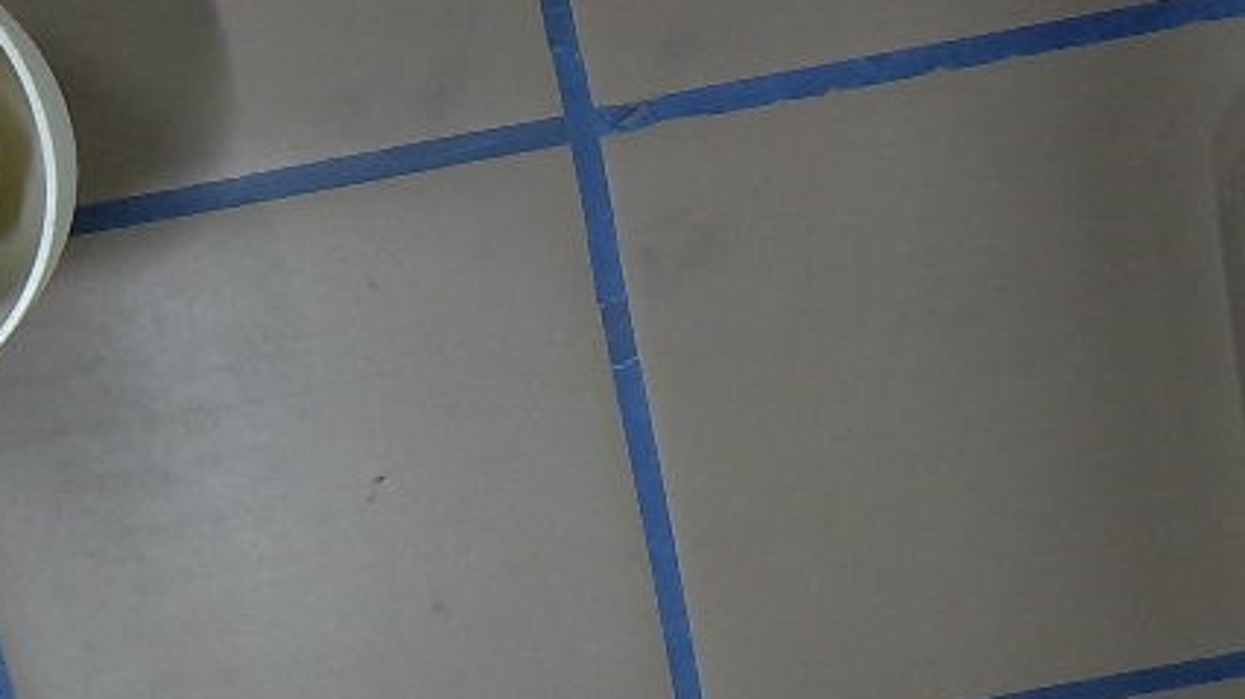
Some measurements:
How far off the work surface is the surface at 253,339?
0.000 m
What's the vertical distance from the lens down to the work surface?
0.462 m
